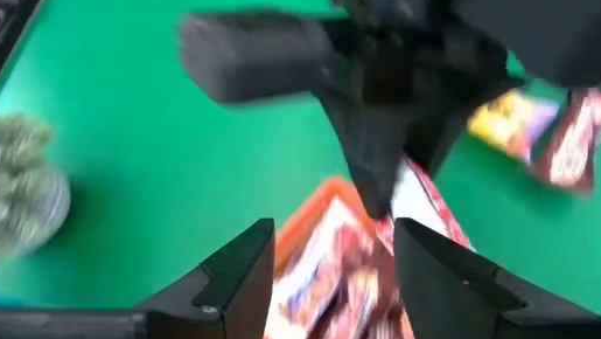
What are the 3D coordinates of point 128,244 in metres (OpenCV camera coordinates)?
(-0.155, 0.068, 0.335)

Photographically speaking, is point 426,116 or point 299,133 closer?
point 426,116

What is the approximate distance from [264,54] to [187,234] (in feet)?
0.854

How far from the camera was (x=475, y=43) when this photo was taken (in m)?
0.145

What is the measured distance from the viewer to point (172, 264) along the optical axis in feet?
1.049

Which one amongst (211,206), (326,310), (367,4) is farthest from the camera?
(211,206)

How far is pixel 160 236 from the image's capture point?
0.333m

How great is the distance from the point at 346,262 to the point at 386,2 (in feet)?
0.560

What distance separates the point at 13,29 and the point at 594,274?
2.289ft

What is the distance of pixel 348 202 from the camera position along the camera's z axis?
26.7cm

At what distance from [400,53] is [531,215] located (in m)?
0.222

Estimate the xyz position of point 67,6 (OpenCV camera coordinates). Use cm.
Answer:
(-32.8, -22.9, 51.4)

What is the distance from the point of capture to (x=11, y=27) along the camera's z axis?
1.645 ft

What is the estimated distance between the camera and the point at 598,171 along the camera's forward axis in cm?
29.5

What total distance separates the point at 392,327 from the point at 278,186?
0.517 ft

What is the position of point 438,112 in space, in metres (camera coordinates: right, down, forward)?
(0.059, -0.024, 0.164)

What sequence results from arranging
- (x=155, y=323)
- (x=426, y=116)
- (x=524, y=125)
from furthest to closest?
1. (x=524, y=125)
2. (x=426, y=116)
3. (x=155, y=323)

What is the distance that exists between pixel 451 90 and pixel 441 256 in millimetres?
100

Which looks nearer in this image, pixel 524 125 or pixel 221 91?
pixel 221 91

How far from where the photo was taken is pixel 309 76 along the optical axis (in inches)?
4.51

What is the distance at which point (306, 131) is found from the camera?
1.167 ft

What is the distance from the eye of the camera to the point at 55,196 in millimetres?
328
